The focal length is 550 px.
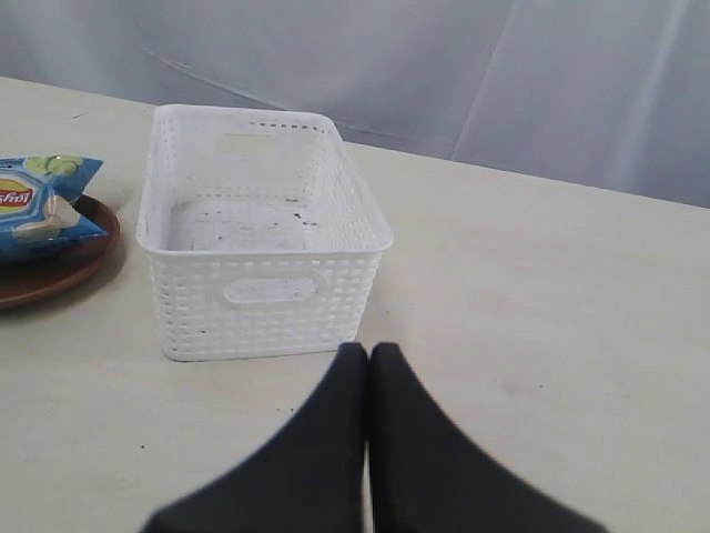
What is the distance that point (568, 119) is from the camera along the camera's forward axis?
35.13 inches

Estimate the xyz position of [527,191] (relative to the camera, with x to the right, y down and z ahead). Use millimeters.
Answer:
(203, -61, 641)

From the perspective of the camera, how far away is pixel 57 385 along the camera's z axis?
1.030 feet

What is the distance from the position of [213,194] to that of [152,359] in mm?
208

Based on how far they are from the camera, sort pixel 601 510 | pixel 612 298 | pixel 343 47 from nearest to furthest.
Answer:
pixel 601 510
pixel 612 298
pixel 343 47

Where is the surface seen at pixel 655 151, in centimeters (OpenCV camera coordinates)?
(49.5, -15.1, 90.8)

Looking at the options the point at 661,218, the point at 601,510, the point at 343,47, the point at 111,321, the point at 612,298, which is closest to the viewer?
the point at 601,510

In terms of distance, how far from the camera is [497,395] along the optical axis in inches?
14.13

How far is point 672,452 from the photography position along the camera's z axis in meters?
0.346

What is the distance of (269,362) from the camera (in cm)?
35.1

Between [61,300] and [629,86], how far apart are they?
830 mm

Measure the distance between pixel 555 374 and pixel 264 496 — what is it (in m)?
0.367

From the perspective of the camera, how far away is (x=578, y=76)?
0.847 meters

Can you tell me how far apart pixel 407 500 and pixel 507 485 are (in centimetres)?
1.3

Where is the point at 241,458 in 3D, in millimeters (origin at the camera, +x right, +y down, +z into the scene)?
(-60, 114, 294)

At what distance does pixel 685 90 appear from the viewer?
841 millimetres

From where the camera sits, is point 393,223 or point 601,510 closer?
point 601,510

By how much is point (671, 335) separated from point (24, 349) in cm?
46.9

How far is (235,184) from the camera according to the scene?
516 millimetres

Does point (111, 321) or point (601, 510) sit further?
point (111, 321)

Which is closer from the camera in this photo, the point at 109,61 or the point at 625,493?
the point at 625,493

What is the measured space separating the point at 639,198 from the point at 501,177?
0.172 metres

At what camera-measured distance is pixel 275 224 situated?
0.486 m
